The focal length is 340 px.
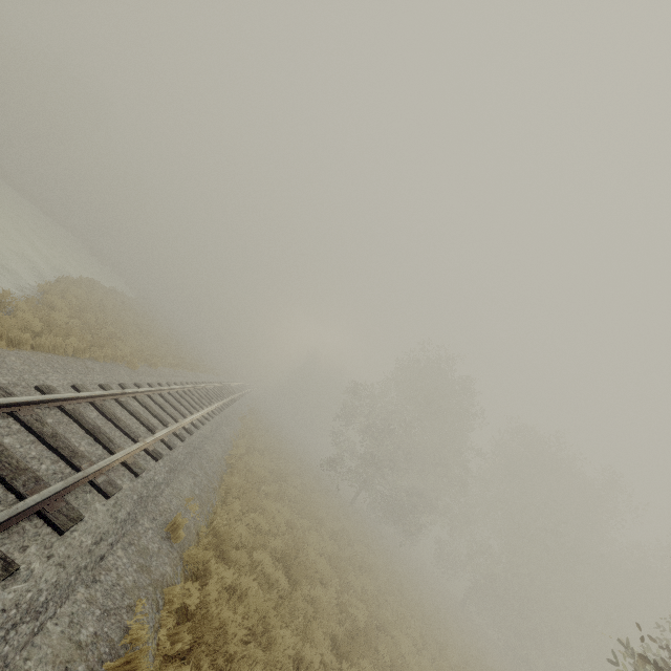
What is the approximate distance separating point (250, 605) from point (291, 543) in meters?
5.22

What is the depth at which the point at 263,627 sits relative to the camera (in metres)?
6.14

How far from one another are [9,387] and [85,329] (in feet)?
28.5

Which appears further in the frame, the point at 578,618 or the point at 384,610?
the point at 578,618

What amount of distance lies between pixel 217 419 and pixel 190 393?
1.90 meters

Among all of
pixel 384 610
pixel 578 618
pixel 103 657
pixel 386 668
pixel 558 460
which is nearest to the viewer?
pixel 103 657

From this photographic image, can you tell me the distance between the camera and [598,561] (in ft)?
99.0

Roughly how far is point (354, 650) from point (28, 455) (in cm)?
778

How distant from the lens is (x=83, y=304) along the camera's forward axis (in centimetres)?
1512

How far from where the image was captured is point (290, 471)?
898 inches

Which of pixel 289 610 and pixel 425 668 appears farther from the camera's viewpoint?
pixel 425 668

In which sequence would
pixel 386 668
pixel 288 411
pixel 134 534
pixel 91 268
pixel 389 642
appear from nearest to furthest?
1. pixel 134 534
2. pixel 386 668
3. pixel 389 642
4. pixel 91 268
5. pixel 288 411

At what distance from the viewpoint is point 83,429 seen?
20.6ft

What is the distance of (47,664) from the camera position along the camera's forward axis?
297 cm

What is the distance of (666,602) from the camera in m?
26.3

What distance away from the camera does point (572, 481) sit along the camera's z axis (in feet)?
102

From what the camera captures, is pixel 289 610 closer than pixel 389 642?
Yes

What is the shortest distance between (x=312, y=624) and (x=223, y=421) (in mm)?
12294

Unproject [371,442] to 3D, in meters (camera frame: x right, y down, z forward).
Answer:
(3.14, 9.32, 29.11)

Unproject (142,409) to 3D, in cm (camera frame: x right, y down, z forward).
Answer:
(-554, 212, 961)

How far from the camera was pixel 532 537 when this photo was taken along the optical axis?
27547 millimetres
